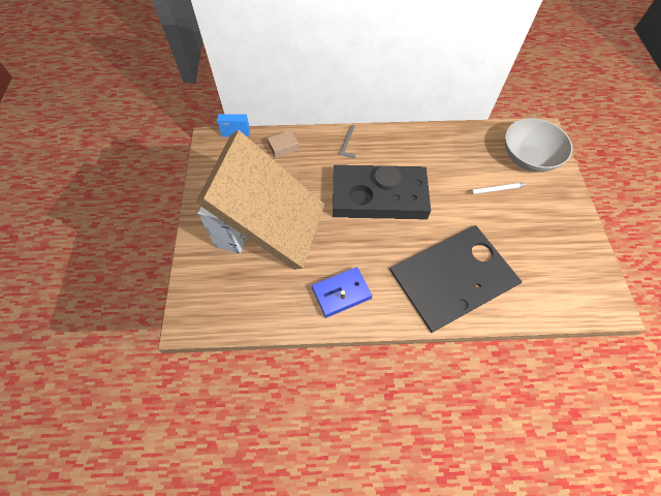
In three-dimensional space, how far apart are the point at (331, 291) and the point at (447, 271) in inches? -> About 8.6in.
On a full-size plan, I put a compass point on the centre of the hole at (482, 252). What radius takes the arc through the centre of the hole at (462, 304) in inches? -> About 4.6in.
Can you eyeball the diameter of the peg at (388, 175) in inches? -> About 2.0in.
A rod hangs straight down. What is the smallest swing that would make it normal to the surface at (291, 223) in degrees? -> About 47°.
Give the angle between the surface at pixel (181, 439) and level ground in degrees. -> About 0°.
